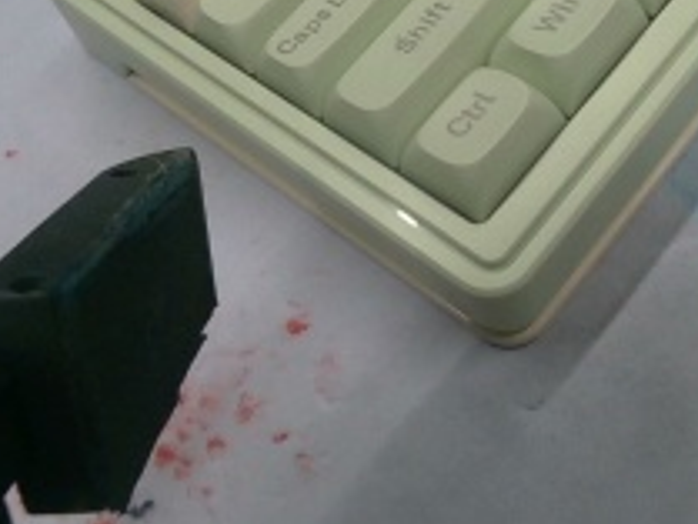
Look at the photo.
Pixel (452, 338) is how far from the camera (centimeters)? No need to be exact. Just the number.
13
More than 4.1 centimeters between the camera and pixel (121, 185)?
yes
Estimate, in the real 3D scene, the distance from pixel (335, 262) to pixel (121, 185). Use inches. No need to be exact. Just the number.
2
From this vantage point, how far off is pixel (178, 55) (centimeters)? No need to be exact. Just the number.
15
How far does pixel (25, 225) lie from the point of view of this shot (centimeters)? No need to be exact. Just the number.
18
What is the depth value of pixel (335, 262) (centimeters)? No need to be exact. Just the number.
14
